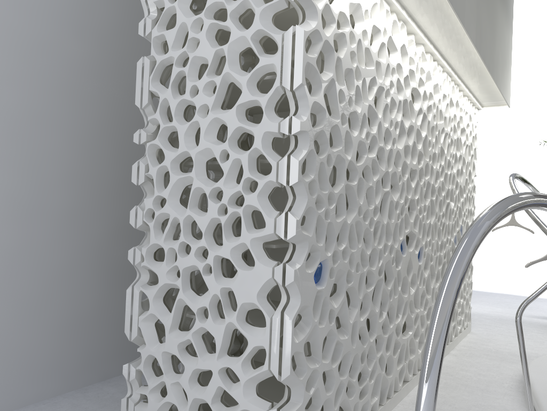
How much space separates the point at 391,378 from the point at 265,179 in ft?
7.17

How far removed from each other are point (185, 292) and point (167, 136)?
98 centimetres

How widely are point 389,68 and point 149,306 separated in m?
2.43

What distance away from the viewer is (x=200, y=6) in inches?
137

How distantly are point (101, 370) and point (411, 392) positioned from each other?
108 inches

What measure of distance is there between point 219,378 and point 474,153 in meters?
5.32

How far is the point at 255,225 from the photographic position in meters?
2.65

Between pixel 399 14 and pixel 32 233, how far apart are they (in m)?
3.27

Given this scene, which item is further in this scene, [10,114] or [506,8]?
[506,8]

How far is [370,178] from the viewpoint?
331 centimetres

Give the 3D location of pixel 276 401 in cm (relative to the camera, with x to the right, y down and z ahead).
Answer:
(2, 119, 289)

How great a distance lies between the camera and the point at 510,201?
1.54 m

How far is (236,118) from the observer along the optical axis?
105 inches

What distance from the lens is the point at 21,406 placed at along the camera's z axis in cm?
357

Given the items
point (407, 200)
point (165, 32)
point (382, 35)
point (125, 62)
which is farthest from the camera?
point (125, 62)

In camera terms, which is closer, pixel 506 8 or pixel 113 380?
pixel 113 380

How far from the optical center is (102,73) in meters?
4.09

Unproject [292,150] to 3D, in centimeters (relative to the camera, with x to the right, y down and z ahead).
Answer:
(10, -30, 261)

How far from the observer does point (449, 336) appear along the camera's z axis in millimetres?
5533

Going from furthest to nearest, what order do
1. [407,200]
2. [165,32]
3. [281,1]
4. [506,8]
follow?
[506,8], [407,200], [165,32], [281,1]

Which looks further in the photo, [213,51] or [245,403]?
[213,51]

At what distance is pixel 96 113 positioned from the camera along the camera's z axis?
13.3 feet

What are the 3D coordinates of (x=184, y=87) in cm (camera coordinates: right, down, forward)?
(-57, -75, 303)
